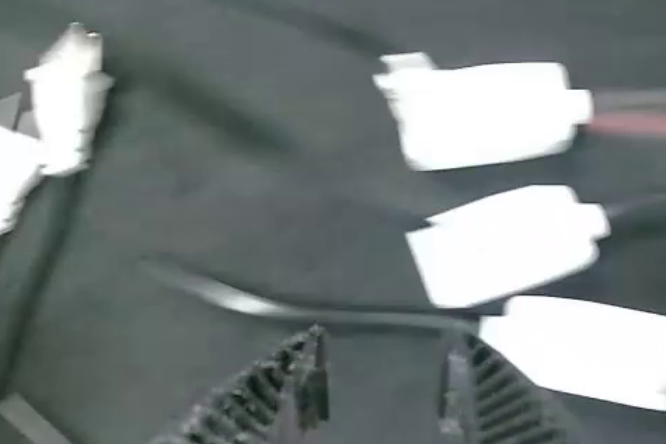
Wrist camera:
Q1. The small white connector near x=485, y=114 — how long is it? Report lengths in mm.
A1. It comes to about 70mm.

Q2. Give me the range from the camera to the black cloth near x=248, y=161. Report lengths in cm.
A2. 23.6cm.

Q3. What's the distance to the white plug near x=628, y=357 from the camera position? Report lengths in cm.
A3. Looks like 20.0cm.

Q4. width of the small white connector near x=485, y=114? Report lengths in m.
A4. Around 0.034m, I'd say.

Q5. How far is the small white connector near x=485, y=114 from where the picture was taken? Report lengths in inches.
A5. 8.3in or so.

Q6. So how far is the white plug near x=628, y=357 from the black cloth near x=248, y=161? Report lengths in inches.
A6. Around 5.8in.

